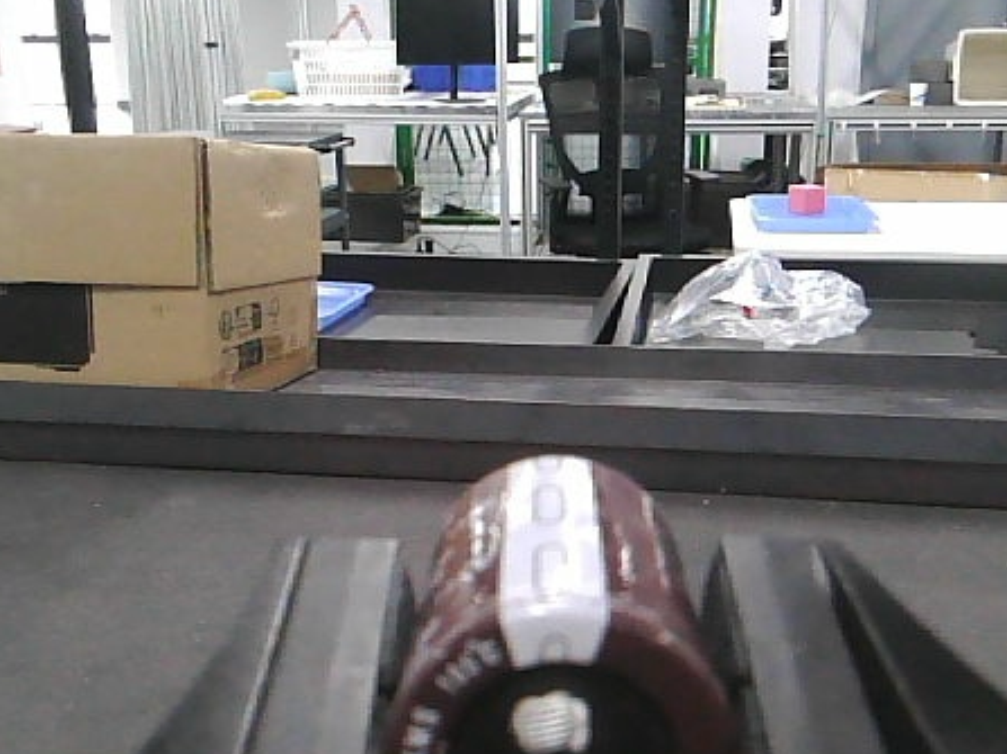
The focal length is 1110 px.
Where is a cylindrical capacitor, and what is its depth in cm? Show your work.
Pixel: (562, 716)
Edge pixels: (404, 675), (715, 675)
Span in pixels = 715 - 404 = 311 px
Real span ~ 2.5 cm
Distance from the camera = focal length * real span / span in pixels = 1110 * 2.5 / 311 = 8.9 cm
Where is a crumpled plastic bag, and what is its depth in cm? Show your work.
Pixel: (760, 300)
Edge pixels: (673, 297), (866, 301)
Span in pixels = sqrt((866 - 673)**2 + (301 - 297)**2) = 193 px
Real span ~ 26.6 cm
Distance from the camera = focal length * real span / span in pixels = 1110 * 26.6 / 193 = 153.0 cm
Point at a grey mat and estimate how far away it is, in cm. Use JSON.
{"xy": [64, 626], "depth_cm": 73.5}
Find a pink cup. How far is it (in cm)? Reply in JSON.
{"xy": [805, 203], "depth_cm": 209.5}
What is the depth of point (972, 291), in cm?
170.4
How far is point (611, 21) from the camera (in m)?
1.744
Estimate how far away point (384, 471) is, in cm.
94.8
